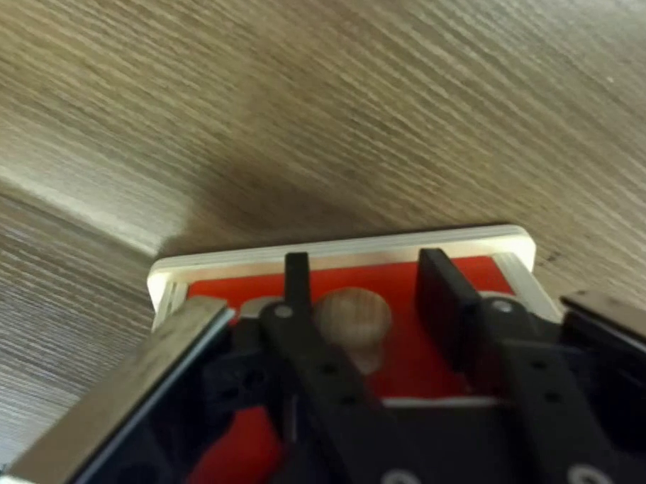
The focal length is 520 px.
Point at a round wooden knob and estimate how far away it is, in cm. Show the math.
Location: (357, 319)
Edge pixels: (328, 292), (383, 346)
Span in pixels = sqrt((383 - 328)^2 + (346 - 292)^2) = 77 px
Physical span ≈ 2.4 cm
Depth = focal length * physical span / span in pixels = 520 * 2.4 / 77 = 16.2 cm
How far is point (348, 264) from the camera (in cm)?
19.8
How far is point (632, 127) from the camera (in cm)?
18.1
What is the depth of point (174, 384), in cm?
10.0
